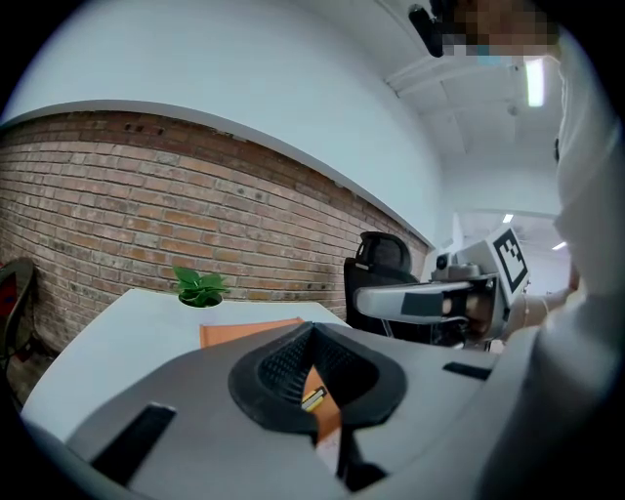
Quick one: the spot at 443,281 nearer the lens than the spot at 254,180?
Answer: yes
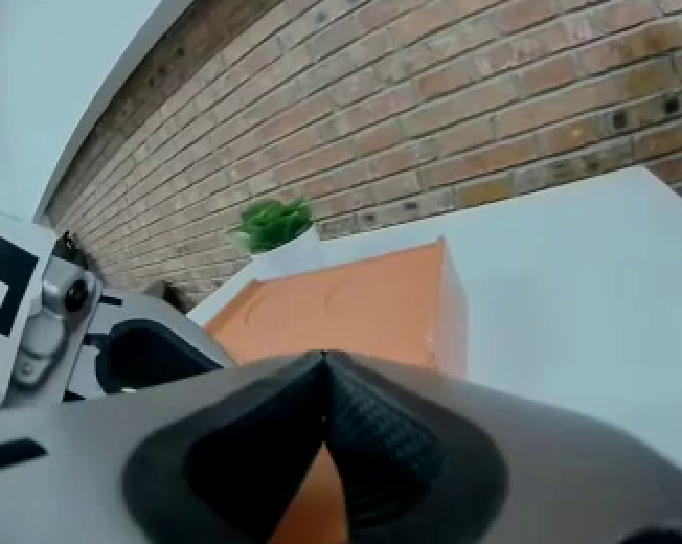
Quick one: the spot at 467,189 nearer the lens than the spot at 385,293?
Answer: no
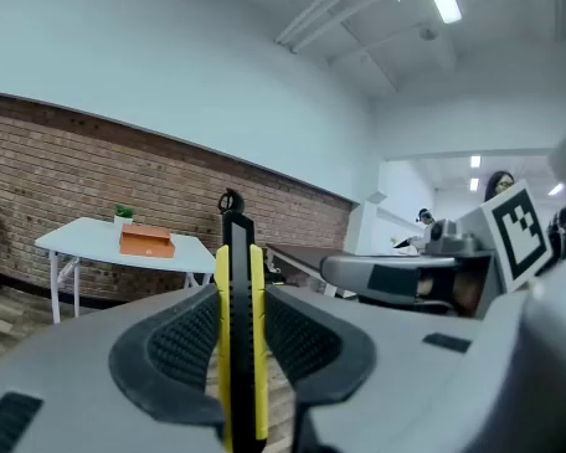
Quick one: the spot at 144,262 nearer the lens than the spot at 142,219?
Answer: yes
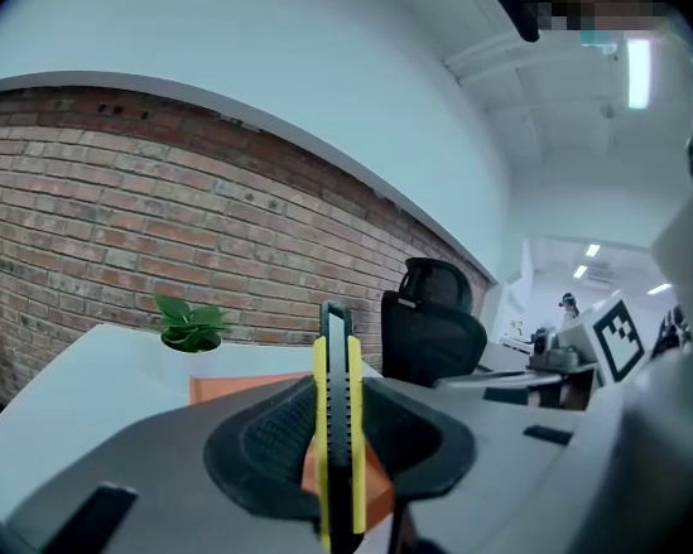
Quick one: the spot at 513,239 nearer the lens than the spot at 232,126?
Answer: no
